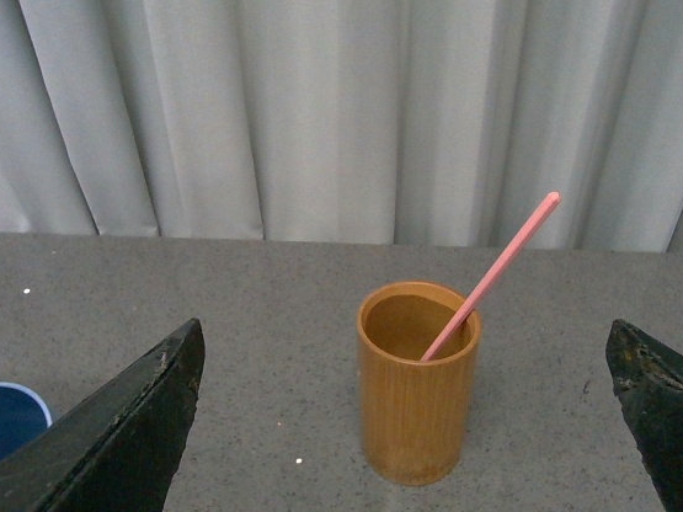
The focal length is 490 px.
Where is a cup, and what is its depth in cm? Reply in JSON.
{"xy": [414, 401], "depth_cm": 31.0}
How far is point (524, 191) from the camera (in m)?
0.639
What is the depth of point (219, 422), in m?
0.409
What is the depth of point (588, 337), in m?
0.494
